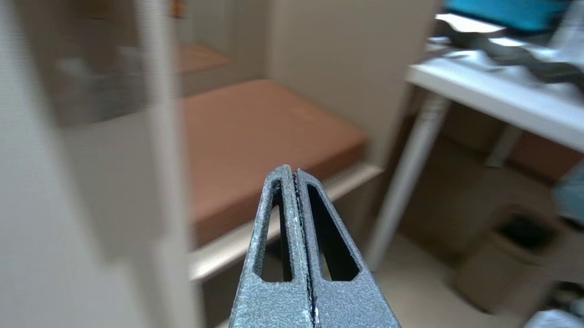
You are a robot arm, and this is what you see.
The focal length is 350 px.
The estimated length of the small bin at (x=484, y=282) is 33.6 centimeters.
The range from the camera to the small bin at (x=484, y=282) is 106.4 centimeters.
